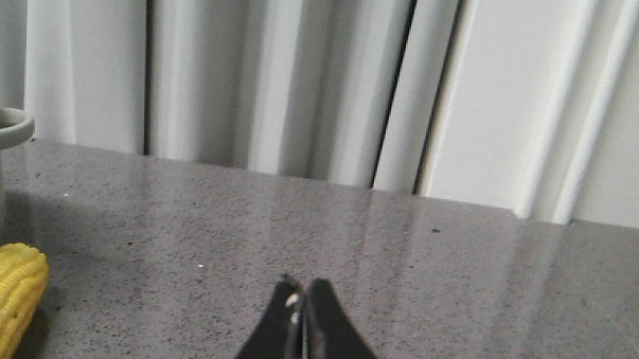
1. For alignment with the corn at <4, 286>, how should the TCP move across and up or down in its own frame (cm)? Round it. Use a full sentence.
In the gripper's own frame, pointing the fingers straight at the corn at <4, 286> calls for a shift of 17 cm left and 9 cm down.
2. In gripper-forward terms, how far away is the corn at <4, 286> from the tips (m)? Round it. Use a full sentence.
The axial distance from the jaws to the corn at <4, 286> is 0.16 m.
